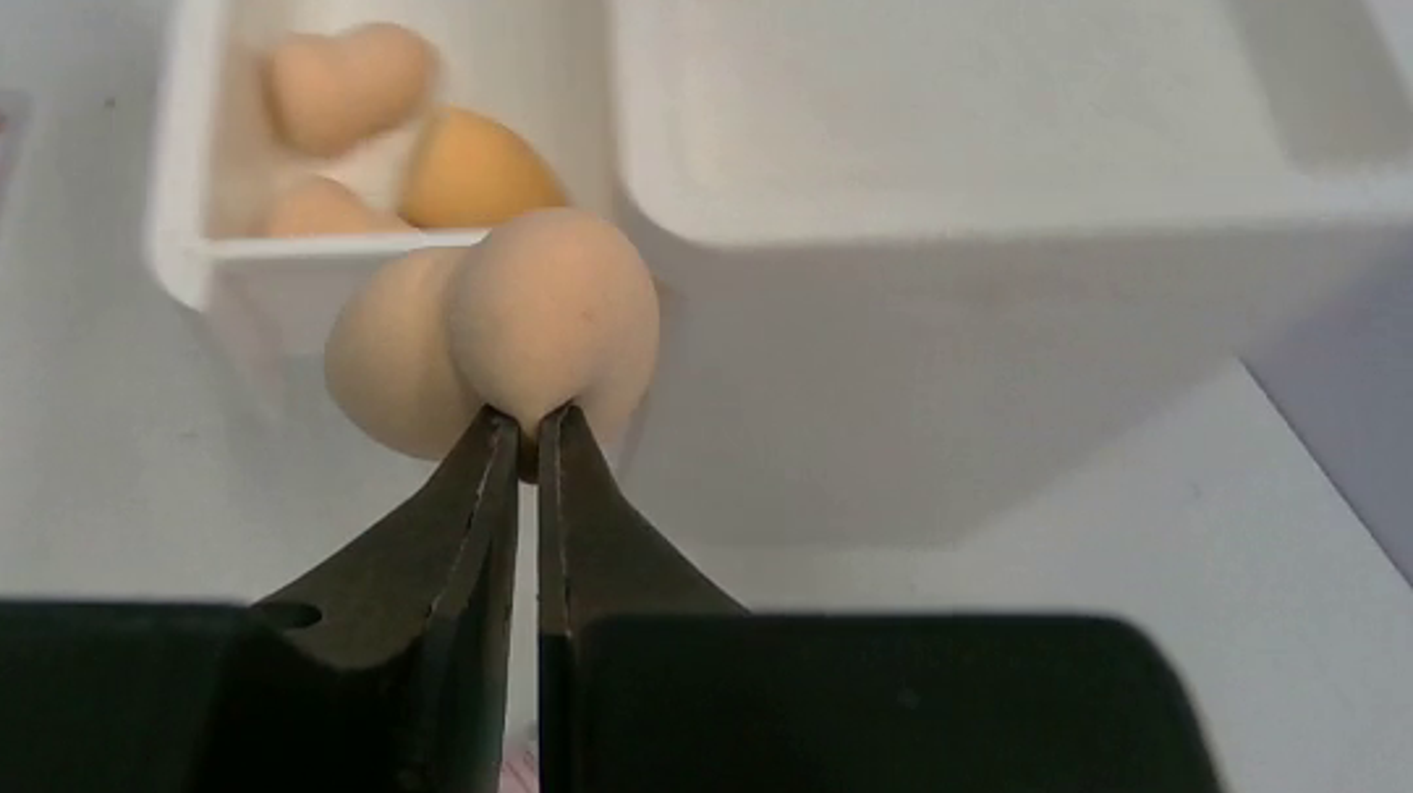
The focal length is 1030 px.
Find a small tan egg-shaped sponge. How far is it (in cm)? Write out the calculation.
Location: (556, 294)
Endpoints: (448, 324), (658, 324)
Apparent size = 658 − 448 = 210 px
Physical size ≈ 3.0 cm
Depth = focal length × physical size ÷ apparent size = 1030 × 3.0 ÷ 210 = 14.7 cm
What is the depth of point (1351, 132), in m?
0.247
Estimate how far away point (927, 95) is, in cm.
26.5
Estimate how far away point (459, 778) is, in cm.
6.5
